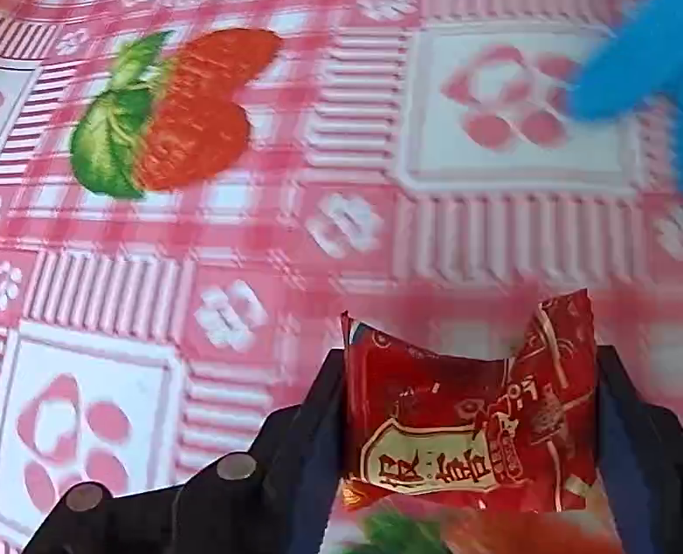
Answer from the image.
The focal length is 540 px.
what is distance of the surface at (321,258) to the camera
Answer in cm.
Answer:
14.5 centimeters
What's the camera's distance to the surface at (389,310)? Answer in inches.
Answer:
5.3 inches
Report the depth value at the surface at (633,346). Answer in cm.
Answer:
11.6 centimeters
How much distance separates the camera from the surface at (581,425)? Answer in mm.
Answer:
96 millimeters
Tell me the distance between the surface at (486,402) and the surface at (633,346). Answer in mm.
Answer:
45 millimeters
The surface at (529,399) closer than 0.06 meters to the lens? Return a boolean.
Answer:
false
